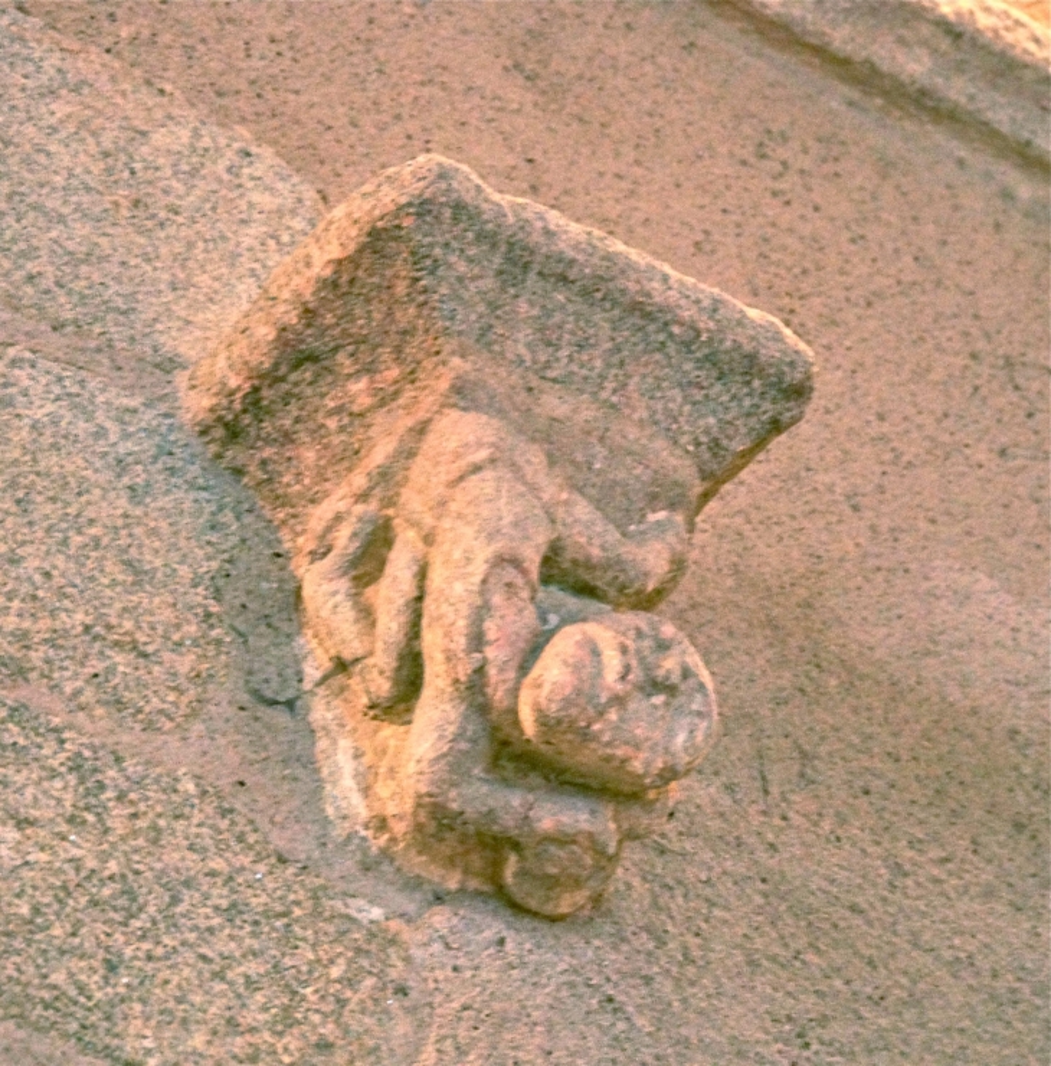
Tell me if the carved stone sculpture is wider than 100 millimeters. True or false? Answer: true
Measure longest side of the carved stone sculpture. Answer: about 428 millimeters
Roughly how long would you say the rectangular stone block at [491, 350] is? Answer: about 352 millimeters
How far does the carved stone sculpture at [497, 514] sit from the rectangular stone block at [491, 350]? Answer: about 110 millimeters
